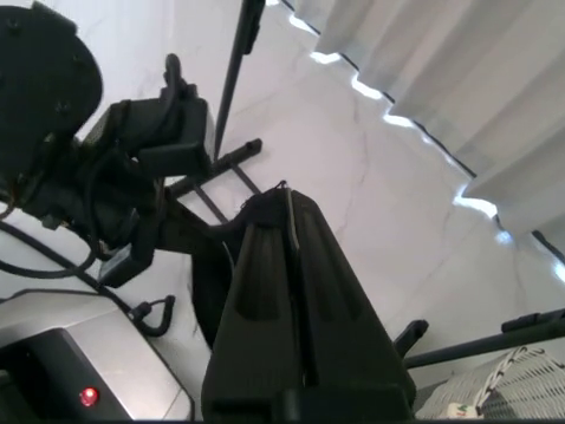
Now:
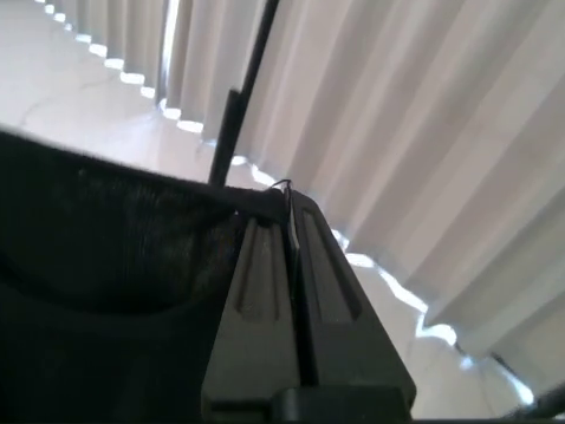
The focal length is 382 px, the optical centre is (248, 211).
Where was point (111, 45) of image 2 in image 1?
out of view
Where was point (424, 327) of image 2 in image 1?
[464, 197]
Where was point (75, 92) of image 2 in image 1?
out of view
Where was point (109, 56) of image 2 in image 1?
out of view
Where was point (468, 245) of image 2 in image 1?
[541, 110]
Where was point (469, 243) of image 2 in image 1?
[543, 109]
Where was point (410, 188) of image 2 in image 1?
[483, 36]
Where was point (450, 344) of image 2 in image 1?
[490, 217]
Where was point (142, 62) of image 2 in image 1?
out of view
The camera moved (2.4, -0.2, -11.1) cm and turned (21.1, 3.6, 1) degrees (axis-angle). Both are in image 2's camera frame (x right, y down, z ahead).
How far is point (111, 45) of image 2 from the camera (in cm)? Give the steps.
In image 1: out of view, so can't triangulate
Depth by eye ~ 208.4 cm
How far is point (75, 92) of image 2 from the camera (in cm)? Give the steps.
In image 1: out of view, so can't triangulate
Depth by eye ~ 188.3 cm
